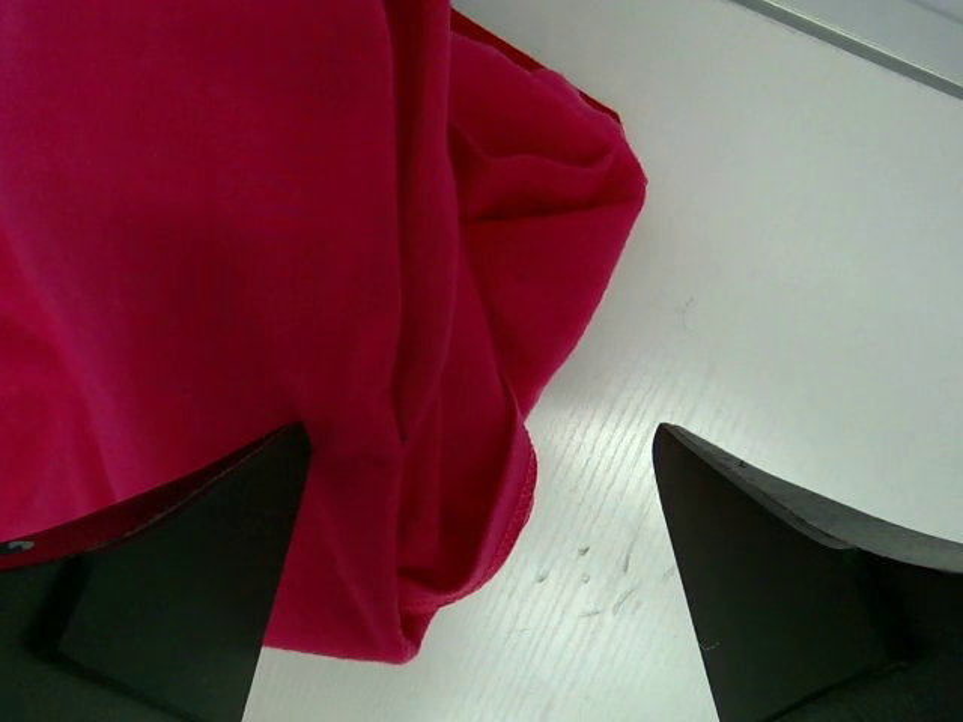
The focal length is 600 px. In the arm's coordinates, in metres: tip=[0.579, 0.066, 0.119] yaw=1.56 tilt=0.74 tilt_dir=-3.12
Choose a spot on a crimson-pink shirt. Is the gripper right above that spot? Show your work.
Crimson-pink shirt: pixel (226, 226)
Where the gripper would land: (469, 425)
Error right in the picture ≈ -0.056 m
Error up in the picture ≈ 0.052 m
Picture right, in the arm's axes = (cos(yaw), sin(yaw)) = (cos(1.56), sin(1.56)) = (0.011, 1.000)
Picture up, in the arm's axes = (-sin(yaw), cos(yaw)) = (-1.000, 0.011)
Move = error right × picture right + error up × picture up = -0.056 × (0.011, 1.000) + 0.052 × (-1.000, 0.011) = (-0.053, -0.055) m
Target = tip + move = (0.579, 0.066) + (-0.053, -0.055) = (0.526, 0.011) m
Distance to move = √((-0.053)² + (-0.055)²) = 0.076 m
Lined up (within 0.02 m)? 0.076 ≥ 0.02, so no
